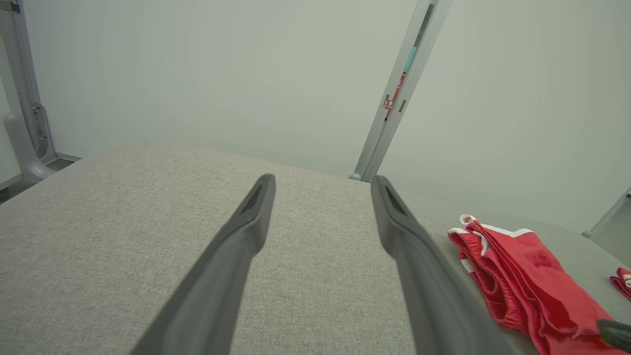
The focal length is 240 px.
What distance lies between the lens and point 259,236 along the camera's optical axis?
82mm

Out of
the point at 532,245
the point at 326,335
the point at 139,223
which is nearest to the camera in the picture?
the point at 326,335

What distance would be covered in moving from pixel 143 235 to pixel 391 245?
25.8 cm

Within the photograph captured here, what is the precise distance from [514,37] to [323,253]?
75.6 centimetres

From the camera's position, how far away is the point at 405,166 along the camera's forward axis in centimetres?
78.7

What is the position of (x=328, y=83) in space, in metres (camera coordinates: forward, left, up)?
(0.664, -0.032, 0.239)

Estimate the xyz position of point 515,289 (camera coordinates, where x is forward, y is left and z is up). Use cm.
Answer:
(24.3, -20.5, -12.4)

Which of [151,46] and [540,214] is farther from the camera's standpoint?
[540,214]

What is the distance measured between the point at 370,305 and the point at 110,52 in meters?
0.846

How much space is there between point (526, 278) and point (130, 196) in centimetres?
45.4

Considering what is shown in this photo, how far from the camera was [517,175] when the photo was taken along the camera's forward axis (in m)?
0.806

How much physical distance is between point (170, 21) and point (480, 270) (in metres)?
0.811

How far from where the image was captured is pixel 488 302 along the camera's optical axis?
25.9 cm

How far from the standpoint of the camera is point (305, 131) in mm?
727

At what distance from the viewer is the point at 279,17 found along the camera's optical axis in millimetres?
589

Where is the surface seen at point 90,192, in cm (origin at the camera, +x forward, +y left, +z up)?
(27.8, 27.0, -2.6)

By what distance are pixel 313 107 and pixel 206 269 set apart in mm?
665

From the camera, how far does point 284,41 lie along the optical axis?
61.4 cm

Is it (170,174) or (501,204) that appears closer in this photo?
(170,174)

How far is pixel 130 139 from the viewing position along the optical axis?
2.400 ft

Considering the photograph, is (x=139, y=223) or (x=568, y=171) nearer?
(x=139, y=223)

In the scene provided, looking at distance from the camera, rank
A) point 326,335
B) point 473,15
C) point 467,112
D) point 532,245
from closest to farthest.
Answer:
point 326,335 < point 532,245 < point 473,15 < point 467,112

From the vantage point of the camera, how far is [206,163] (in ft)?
1.269
